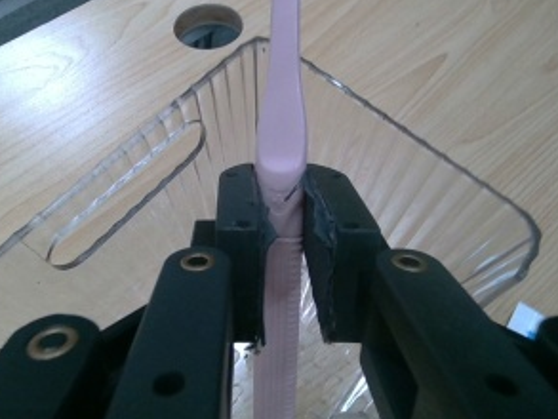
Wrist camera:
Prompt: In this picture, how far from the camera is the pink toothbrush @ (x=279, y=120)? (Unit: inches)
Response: Roughly 3.6 in.

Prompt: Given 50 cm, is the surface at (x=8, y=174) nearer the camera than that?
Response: Yes.

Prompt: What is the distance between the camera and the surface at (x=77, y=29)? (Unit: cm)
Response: Roughly 28.3 cm.

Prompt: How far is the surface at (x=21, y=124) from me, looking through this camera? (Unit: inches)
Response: Roughly 9.5 in.

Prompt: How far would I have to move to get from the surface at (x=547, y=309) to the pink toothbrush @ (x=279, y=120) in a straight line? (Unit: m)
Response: Roughly 0.181 m.

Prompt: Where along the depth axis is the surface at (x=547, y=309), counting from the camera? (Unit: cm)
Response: Roughly 20.2 cm.

